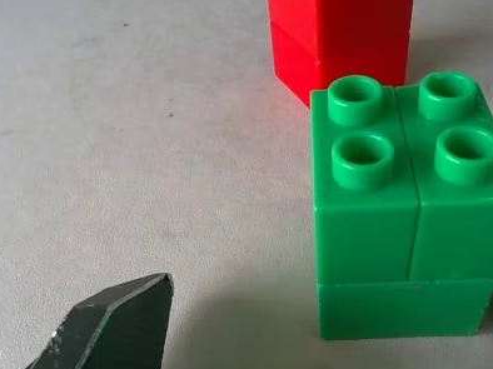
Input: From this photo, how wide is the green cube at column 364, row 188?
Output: 1.6 centimetres
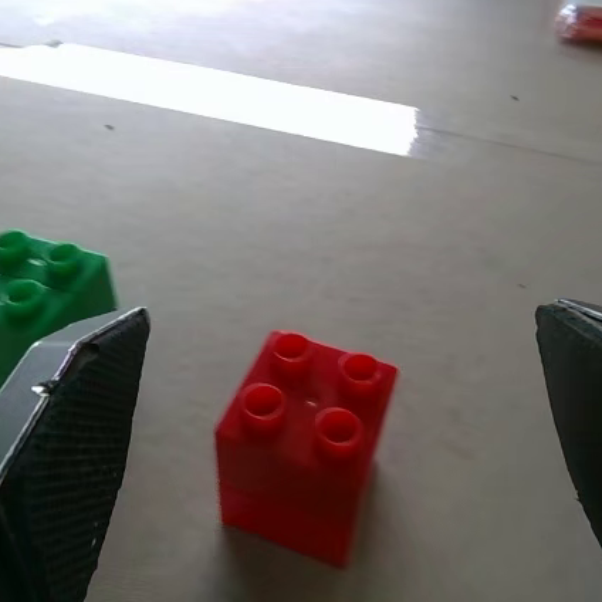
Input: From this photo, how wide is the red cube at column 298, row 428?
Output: 3.0 centimetres
